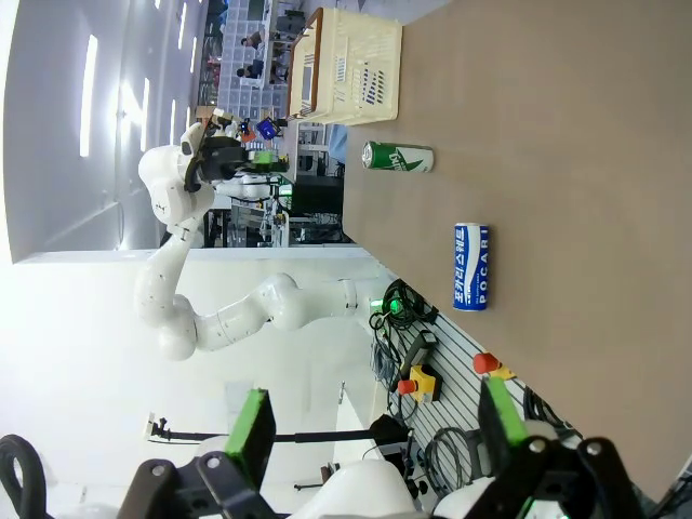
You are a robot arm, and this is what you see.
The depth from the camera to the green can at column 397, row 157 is 71.9 centimeters.
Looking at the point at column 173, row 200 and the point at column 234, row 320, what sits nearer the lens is the point at column 173, row 200.
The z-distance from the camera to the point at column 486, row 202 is 58.1 centimeters.
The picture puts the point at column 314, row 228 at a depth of 356.3 centimeters.
